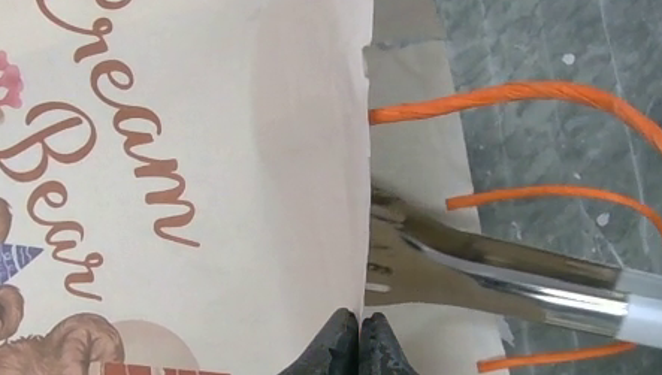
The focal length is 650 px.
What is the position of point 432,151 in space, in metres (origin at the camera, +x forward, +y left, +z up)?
(0.354, -0.056, 0.019)

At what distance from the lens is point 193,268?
0.999 ft

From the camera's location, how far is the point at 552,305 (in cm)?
23.9

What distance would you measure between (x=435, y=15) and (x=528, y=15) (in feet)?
0.180

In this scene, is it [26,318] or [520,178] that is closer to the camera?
[26,318]

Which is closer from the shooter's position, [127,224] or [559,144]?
[127,224]

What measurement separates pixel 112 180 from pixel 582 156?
25.2 cm

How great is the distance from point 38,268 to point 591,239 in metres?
0.289

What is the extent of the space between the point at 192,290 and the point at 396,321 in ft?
0.356

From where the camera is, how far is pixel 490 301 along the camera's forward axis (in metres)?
0.249

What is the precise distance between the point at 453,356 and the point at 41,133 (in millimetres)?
234

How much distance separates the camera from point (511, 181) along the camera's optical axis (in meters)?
0.357

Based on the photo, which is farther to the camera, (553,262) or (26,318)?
(26,318)

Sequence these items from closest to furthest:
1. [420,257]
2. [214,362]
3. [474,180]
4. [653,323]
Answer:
[653,323]
[420,257]
[214,362]
[474,180]

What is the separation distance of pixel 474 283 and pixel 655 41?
0.738ft

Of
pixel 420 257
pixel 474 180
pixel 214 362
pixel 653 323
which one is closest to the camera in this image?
pixel 653 323

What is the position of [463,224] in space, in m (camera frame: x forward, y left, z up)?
(0.350, -0.073, -0.021)

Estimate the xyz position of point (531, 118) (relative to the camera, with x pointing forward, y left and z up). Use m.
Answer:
(0.364, -0.114, 0.039)

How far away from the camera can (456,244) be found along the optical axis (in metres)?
0.258

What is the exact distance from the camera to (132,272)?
0.309 meters

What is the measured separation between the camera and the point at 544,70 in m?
0.369

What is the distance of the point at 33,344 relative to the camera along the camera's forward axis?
12.05 inches

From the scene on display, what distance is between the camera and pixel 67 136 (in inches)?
12.55
